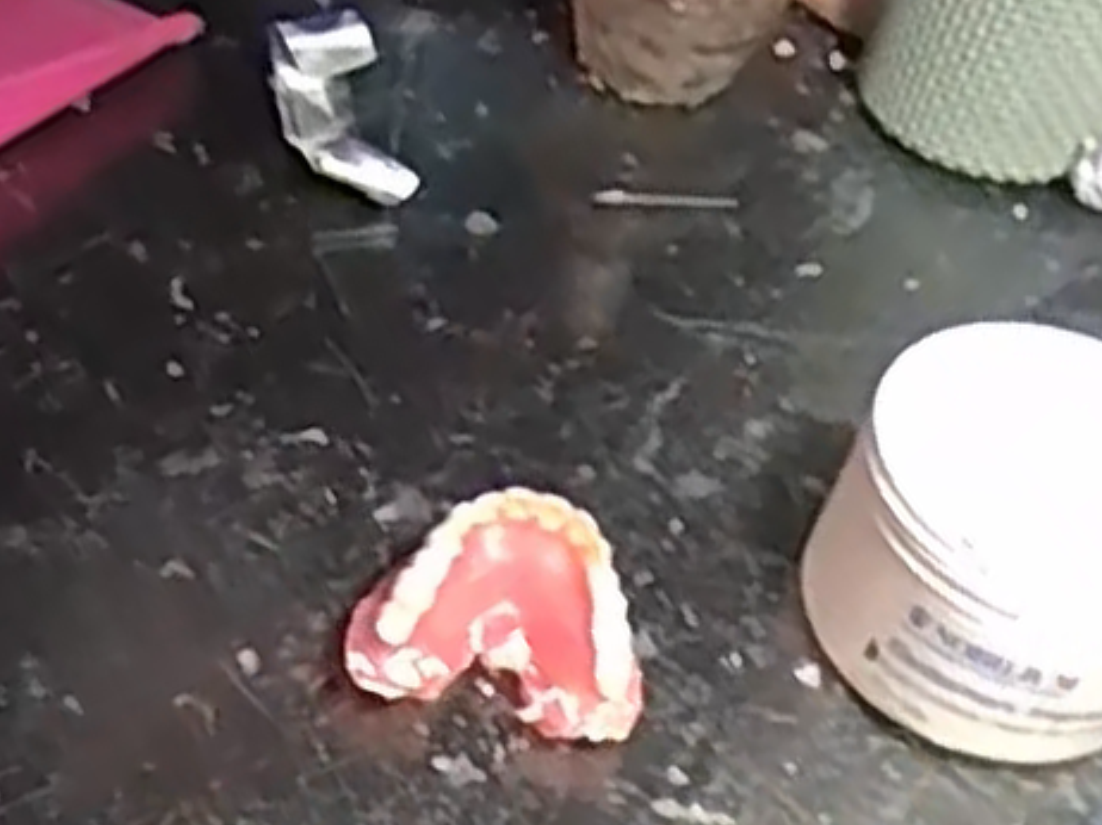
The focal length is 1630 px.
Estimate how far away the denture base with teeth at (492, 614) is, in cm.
38.5
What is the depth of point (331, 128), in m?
0.502
